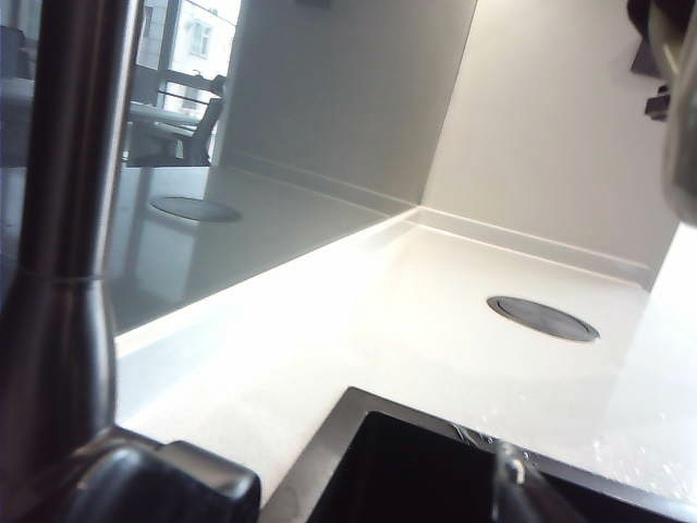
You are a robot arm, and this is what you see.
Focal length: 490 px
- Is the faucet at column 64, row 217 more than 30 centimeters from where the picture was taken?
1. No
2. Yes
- 1
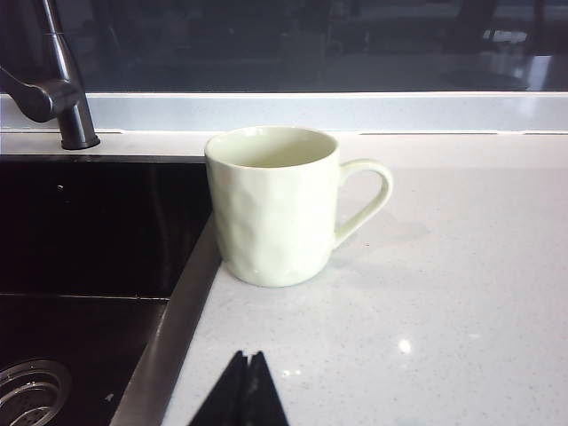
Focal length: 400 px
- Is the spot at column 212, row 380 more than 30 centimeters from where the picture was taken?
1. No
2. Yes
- 1
